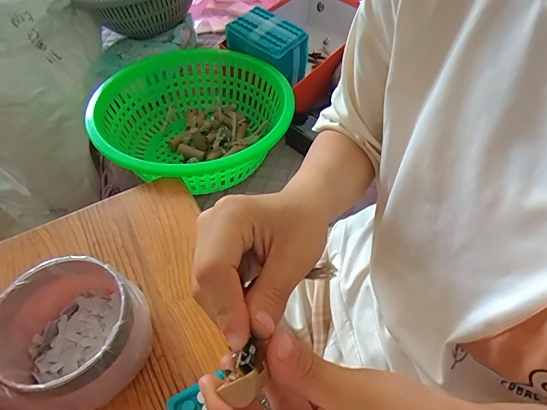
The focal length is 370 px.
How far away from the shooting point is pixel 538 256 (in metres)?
0.212

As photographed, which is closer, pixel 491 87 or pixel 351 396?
pixel 351 396

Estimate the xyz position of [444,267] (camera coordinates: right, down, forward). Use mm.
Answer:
(124, 46, 275)

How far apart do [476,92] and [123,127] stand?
1.930 ft

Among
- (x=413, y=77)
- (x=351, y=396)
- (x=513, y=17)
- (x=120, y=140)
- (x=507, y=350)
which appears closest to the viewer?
(x=351, y=396)

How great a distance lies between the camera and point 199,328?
0.386 m

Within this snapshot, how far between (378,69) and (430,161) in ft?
0.310

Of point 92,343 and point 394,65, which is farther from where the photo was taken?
point 92,343

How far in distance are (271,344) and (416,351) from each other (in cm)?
17.5

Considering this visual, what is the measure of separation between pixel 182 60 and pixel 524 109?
0.625m

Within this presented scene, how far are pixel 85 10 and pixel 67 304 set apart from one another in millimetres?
631

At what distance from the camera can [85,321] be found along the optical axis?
1.203ft

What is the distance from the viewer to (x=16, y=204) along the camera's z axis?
0.815m

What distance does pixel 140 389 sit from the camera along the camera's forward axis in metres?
0.347

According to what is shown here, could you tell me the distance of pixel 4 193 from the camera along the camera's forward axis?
0.792 meters

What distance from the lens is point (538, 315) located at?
205mm

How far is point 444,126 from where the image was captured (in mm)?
248

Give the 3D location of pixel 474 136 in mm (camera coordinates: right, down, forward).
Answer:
(123, -42, 233)

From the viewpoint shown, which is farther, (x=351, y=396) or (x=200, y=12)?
(x=200, y=12)

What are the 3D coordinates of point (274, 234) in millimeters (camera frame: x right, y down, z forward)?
(0, 15, 193)

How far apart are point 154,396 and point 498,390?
28.5 cm

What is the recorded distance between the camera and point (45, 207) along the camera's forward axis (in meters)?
0.810

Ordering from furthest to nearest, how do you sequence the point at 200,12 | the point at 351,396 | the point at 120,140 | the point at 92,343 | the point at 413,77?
the point at 200,12
the point at 120,140
the point at 92,343
the point at 413,77
the point at 351,396
